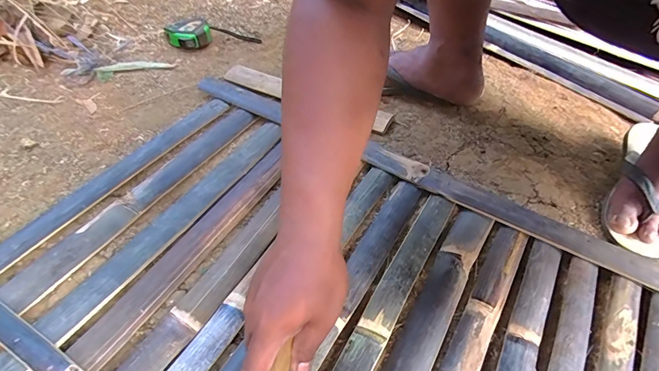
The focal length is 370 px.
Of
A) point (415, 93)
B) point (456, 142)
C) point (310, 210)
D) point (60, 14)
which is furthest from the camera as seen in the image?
point (60, 14)

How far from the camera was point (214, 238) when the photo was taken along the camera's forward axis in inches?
18.53

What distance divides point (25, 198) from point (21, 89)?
282mm

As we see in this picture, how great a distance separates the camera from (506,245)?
1.482 feet

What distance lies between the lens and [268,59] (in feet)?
2.568

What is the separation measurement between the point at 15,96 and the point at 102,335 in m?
0.522

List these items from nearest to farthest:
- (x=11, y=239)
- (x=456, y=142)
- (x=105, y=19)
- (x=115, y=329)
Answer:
1. (x=115, y=329)
2. (x=11, y=239)
3. (x=456, y=142)
4. (x=105, y=19)

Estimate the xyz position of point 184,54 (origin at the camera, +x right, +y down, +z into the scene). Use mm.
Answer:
(-299, -270, 788)

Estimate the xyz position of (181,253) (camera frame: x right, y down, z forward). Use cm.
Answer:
(-17.8, 8.2, 45.0)

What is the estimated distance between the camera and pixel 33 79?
27.74 inches

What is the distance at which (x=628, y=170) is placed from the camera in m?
0.502

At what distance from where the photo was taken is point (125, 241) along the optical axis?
0.482 m

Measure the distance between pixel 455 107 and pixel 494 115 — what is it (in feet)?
0.228

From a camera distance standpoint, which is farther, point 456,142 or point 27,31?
point 27,31

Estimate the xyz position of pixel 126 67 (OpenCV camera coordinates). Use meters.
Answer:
(-0.388, -0.225, 0.733)

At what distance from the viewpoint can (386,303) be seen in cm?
40.4

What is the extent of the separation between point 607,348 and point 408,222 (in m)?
0.252

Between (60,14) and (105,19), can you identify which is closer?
(60,14)

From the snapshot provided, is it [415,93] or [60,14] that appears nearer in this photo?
[415,93]

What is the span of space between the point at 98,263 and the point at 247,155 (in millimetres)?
237

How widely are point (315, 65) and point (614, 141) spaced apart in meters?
0.611

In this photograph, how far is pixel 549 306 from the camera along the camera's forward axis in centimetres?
40.5

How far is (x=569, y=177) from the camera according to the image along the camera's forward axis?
54.0 cm
